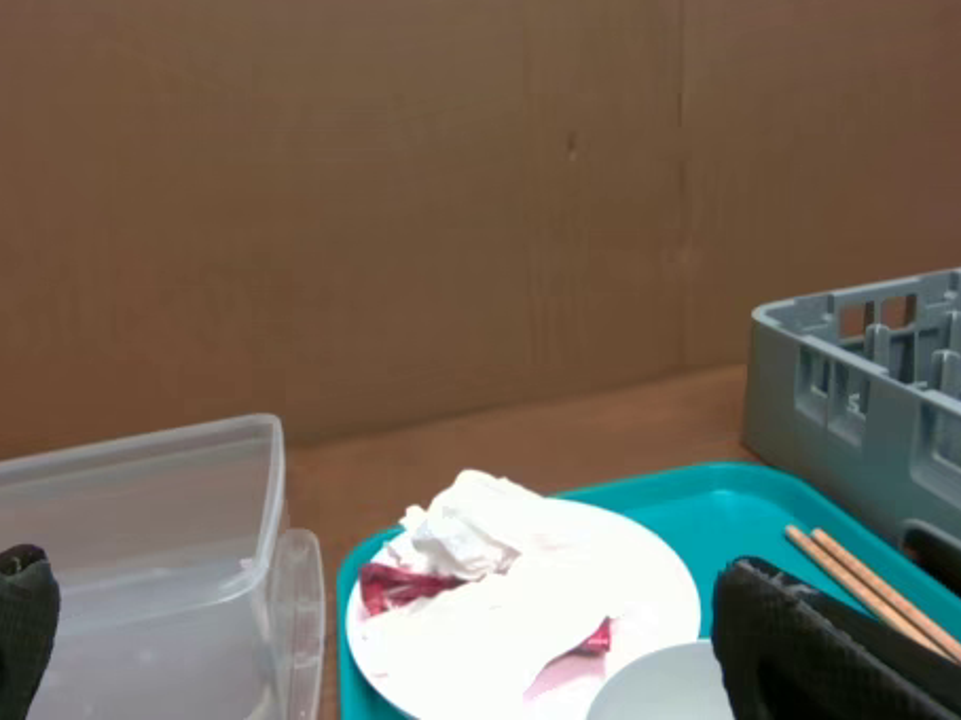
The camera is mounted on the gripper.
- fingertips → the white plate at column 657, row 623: 309 millimetres
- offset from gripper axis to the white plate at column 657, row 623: right by 137 millimetres and down by 211 millimetres
